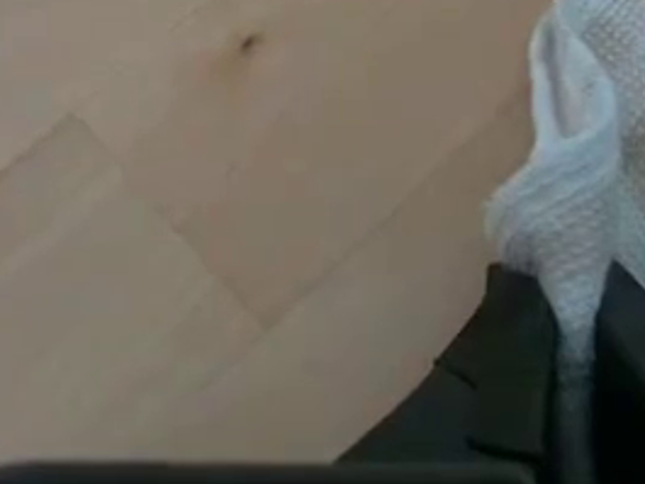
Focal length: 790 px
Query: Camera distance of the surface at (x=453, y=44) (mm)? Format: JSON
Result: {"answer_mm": 121}
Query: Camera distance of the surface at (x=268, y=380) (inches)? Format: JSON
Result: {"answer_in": 4.6}
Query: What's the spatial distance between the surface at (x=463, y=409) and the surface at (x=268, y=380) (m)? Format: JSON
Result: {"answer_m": 0.053}
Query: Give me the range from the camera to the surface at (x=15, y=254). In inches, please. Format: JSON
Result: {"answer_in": 5.1}
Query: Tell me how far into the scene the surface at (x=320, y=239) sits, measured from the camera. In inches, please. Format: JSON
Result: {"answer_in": 4.7}
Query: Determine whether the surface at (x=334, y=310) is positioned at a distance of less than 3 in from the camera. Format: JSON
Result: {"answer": false}
